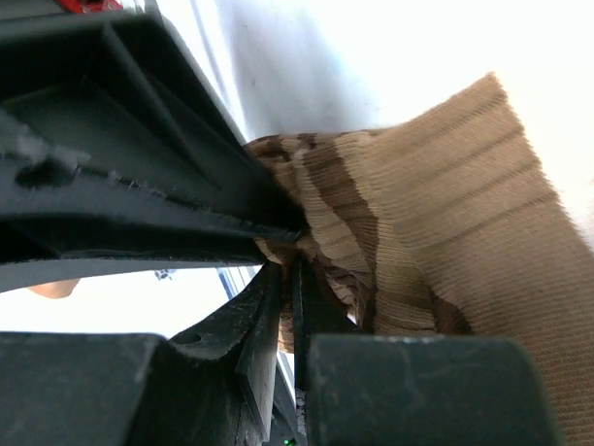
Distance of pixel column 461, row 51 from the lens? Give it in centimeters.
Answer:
Looks like 7.2cm.
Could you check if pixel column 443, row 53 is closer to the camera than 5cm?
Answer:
No
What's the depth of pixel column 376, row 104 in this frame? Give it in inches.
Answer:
Its depth is about 3.8in.
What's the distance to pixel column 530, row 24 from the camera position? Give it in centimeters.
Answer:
6.1cm, roughly.
